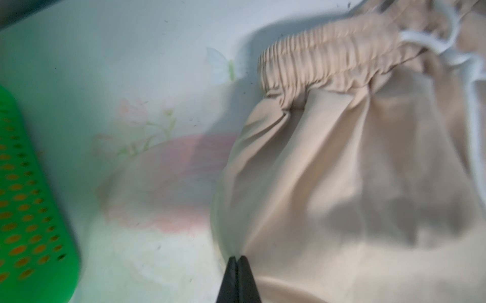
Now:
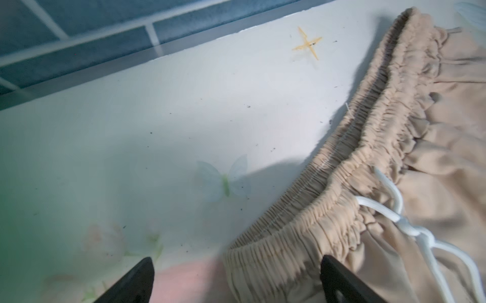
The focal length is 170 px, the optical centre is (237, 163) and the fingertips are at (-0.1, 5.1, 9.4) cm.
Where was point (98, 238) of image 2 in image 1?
[126, 110]
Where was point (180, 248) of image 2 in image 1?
[190, 122]
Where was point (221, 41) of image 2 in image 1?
out of view
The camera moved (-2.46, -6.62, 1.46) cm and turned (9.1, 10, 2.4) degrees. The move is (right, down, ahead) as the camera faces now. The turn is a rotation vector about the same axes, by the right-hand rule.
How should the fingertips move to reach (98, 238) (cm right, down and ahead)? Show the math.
In image 1: (126, 110)
Lens distortion: small, but non-square pixels can throw off triangulation
Depth ≈ 12.0 cm
Right of the camera ≈ -9.8 cm
Down from the camera ≈ 4.9 cm
Offset = (right, down, depth) - fingertips = (-9.8, 4.9, 12.0) - (-0.1, 5.1, 9.4) = (-9.7, -0.2, 2.6) cm
Would the fingertips close on that exact spot? no
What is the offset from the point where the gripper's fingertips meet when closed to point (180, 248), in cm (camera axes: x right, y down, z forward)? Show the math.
In image 1: (190, 122)
Lens distortion: small, but non-square pixels can throw off triangulation
Depth ≈ 12.5 cm
Right of the camera ≈ -4.1 cm
Down from the camera ≈ 5.8 cm
Offset = (right, down, depth) - fingertips = (-4.1, 5.8, 12.5) - (-0.1, 5.1, 9.4) = (-4.0, 0.7, 3.1) cm
Would the fingertips close on that exact spot? no
